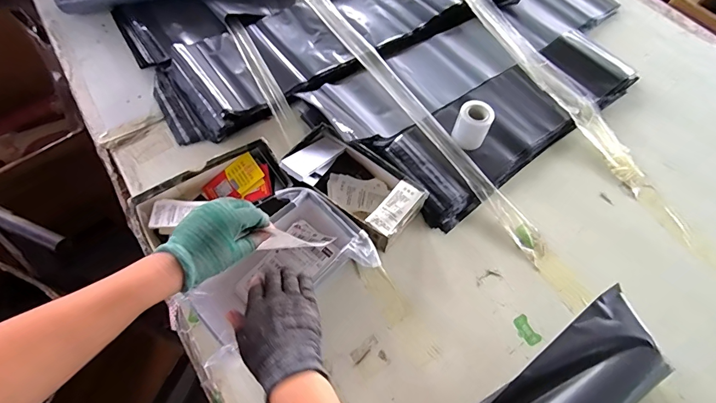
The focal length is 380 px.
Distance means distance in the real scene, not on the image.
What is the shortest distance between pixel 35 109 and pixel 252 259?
118.8 cm

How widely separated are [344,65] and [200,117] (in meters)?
0.277

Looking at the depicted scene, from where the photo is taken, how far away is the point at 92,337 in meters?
0.347

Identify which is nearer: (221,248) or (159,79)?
(221,248)

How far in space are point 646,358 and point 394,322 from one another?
30.4cm

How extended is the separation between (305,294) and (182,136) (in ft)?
1.306

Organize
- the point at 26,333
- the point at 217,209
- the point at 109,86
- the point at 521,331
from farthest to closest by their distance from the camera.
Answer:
the point at 109,86 > the point at 521,331 > the point at 217,209 > the point at 26,333

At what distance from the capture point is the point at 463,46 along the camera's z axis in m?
0.752

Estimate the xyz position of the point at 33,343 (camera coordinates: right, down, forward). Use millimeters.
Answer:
(-276, 120, 322)

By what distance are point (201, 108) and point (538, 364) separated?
64.0 centimetres

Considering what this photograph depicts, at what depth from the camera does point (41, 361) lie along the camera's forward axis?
322 mm

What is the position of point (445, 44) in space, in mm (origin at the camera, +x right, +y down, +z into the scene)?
(175, -314, 755)

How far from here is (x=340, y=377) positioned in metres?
0.492

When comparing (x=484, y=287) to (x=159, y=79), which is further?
(x=159, y=79)

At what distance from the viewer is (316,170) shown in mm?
580

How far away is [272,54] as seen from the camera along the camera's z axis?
0.728m

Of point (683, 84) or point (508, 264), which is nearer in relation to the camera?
point (508, 264)

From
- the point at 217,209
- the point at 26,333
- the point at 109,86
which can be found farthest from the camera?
the point at 109,86

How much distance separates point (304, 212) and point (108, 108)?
41.8cm

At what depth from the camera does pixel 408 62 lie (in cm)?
73.9

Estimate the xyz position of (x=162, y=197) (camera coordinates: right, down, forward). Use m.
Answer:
(-0.292, -0.005, 0.565)

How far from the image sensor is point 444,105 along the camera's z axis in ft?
2.253

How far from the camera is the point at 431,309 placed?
537 mm
